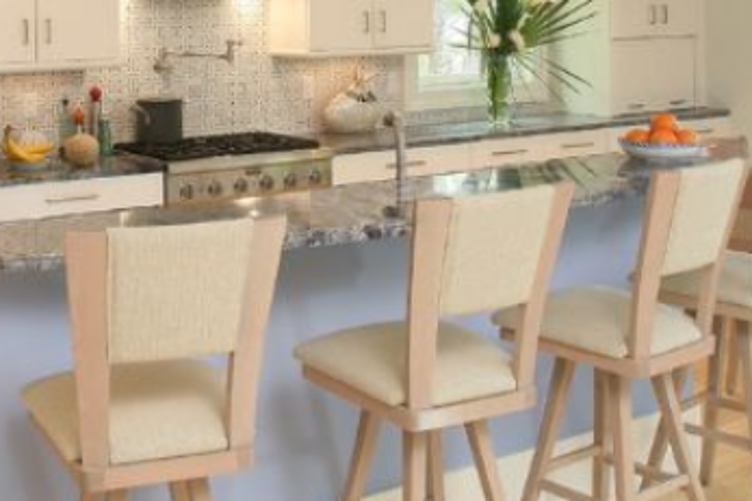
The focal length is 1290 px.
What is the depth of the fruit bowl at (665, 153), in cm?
361.7
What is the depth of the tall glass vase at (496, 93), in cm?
643.8
